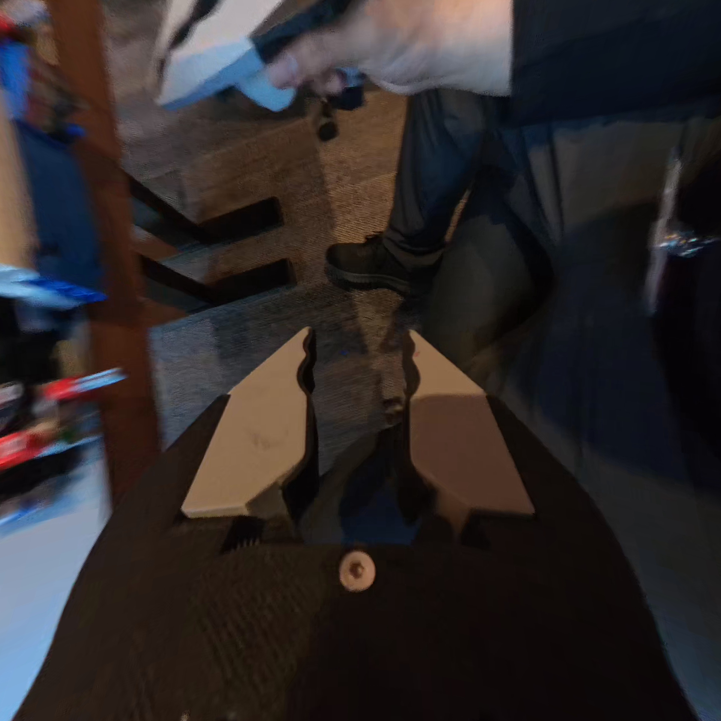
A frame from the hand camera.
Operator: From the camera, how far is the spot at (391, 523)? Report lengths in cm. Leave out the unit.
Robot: 21.3
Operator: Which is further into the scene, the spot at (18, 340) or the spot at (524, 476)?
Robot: spot at (18, 340)
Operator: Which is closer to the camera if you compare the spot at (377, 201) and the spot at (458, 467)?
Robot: spot at (458, 467)
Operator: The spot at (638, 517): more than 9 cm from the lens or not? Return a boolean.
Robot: True
